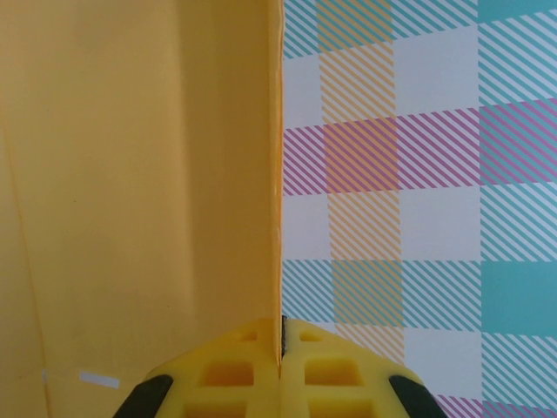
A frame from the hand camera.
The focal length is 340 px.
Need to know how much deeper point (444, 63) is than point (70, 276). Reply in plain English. Point (444, 63) is farther by 24.6 cm.
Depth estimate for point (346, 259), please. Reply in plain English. 44.6 cm, roughly.
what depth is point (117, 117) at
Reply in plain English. Maybe 13.0 cm.
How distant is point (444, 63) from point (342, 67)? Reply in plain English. 11.4 cm or so.
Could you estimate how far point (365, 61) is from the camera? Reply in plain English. Somewhere near 40.9 cm.
